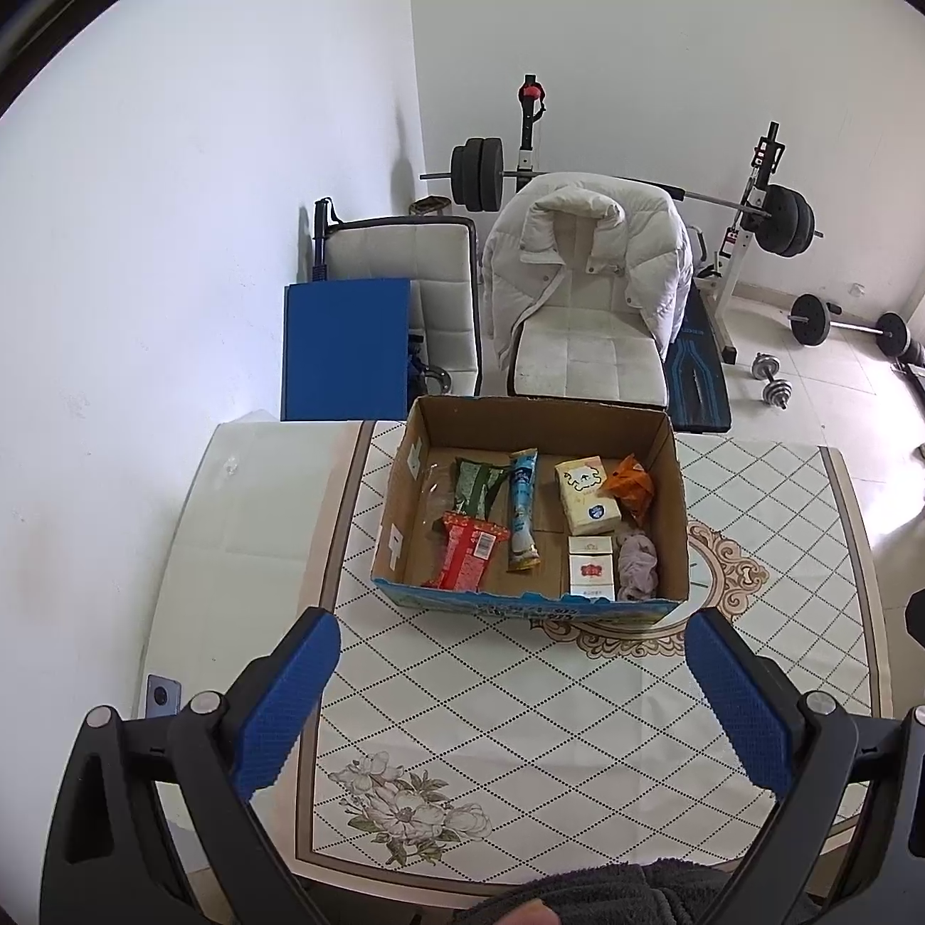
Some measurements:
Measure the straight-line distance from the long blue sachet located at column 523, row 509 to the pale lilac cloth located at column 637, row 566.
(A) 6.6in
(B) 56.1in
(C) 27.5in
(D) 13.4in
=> (A) 6.6in
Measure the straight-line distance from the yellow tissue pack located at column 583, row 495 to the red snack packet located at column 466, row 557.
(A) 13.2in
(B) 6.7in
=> (B) 6.7in
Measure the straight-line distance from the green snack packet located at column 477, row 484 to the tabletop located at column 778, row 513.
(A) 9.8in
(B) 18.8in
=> (B) 18.8in
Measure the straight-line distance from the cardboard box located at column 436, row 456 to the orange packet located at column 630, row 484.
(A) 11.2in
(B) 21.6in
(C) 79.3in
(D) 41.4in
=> (A) 11.2in
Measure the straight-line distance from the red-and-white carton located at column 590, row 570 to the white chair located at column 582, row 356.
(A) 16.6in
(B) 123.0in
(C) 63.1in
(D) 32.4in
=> (D) 32.4in
